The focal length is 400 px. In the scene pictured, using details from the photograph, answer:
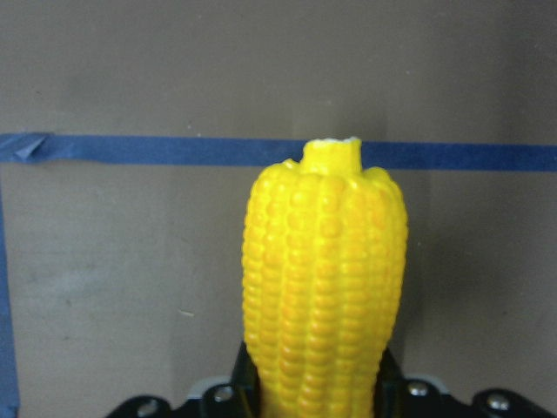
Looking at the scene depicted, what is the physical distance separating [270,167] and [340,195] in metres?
0.025

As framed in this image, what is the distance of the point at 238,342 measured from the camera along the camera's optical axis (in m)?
0.159

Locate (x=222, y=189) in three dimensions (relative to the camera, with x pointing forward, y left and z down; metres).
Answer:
(0.148, 0.021, -0.008)

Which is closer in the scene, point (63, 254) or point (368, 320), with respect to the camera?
point (368, 320)

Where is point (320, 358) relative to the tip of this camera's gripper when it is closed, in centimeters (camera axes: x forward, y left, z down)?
(-4.4, 0.0, -1.5)

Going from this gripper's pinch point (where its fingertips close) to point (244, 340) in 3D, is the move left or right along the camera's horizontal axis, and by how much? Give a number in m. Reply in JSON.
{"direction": "left", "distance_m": 0.024}

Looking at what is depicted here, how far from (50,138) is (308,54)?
0.311ft

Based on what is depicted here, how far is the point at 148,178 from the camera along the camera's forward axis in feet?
0.477

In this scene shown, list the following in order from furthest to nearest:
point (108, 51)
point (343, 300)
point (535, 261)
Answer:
point (535, 261), point (108, 51), point (343, 300)

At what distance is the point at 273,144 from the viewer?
0.146m

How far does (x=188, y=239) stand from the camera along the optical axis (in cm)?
15.0

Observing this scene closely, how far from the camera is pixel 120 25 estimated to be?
0.136 meters

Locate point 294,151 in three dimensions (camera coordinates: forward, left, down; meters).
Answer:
(0.146, -0.005, -0.021)

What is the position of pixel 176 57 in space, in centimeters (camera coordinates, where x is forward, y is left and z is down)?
(13.8, 3.5, -5.3)

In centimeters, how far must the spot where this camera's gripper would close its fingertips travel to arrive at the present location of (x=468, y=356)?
6.6

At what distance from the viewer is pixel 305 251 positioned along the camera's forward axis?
0.362ft

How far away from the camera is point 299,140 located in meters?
0.146

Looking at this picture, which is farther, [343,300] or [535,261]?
[535,261]

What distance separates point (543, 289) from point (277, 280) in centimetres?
11.7

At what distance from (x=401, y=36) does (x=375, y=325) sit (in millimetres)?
98

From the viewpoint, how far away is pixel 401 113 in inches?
5.74

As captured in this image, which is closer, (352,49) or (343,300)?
(343,300)

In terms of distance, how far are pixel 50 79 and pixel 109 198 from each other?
4.5cm

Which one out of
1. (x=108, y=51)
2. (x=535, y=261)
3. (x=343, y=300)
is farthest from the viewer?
(x=535, y=261)

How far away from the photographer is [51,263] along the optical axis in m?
0.149
